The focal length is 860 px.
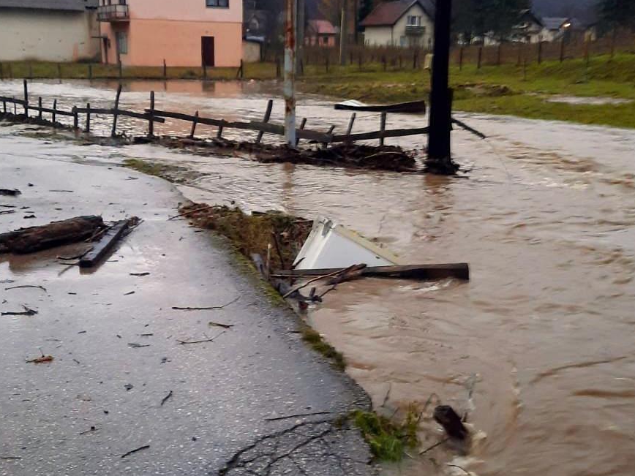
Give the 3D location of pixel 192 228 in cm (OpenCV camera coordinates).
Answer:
(-142, -11, 977)

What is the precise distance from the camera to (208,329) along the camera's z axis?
634 centimetres

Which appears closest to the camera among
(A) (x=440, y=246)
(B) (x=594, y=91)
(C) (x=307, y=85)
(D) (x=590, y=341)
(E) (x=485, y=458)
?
(E) (x=485, y=458)

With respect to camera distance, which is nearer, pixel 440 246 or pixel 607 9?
pixel 440 246

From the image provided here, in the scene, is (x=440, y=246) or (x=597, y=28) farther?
(x=597, y=28)

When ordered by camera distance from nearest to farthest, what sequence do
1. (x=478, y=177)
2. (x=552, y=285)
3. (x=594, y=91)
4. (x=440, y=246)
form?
(x=552, y=285) → (x=440, y=246) → (x=478, y=177) → (x=594, y=91)

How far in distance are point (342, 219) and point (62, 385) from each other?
698 cm

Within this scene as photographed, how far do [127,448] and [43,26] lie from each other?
67995 mm

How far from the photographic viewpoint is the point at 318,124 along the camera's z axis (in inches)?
1084

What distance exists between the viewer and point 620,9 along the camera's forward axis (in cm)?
4942

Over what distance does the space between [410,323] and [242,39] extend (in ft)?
202

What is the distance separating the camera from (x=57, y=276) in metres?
7.75

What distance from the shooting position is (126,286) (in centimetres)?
745

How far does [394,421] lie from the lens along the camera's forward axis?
16.4 ft

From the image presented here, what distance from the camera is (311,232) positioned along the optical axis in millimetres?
9213

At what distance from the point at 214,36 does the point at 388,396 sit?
61012 mm

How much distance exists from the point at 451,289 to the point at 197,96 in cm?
3263

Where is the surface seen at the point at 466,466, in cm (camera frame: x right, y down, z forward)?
(80, 124, 460)

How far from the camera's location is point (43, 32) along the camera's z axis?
67085 millimetres

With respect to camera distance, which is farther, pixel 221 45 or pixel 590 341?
pixel 221 45

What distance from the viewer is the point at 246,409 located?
4.91 meters

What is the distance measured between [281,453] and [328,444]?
266 mm

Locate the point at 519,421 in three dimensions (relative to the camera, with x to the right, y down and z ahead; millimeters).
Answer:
(1259, 1146, 5325)
